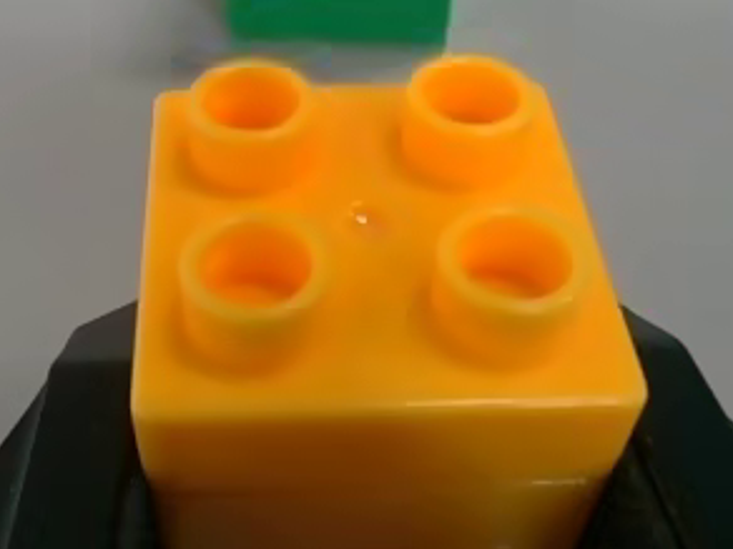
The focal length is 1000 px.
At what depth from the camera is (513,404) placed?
64mm

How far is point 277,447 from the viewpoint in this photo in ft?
0.212

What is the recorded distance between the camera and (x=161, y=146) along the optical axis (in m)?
0.077

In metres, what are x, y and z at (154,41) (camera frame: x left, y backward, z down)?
(0.030, -0.139, -0.034)

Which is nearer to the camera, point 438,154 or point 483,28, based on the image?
point 438,154

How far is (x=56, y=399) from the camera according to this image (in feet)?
0.230

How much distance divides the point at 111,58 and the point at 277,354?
86 millimetres

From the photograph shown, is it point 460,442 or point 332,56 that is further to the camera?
point 332,56

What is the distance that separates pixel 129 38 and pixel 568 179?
0.274 feet

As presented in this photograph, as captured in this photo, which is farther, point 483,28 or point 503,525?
point 483,28

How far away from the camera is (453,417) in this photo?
0.064 meters

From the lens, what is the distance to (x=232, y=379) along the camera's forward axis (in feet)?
0.209

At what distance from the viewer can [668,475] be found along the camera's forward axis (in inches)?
2.67

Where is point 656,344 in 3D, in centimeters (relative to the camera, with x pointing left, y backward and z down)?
(-2.3, -8.1, 0.6)

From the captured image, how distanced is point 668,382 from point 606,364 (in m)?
0.012

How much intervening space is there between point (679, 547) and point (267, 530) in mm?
28

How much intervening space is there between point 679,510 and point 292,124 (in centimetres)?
3.7

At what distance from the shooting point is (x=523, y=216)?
0.227ft

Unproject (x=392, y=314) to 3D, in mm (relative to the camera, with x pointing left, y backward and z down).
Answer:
(-2, -68, 3)

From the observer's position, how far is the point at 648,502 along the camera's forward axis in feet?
0.219
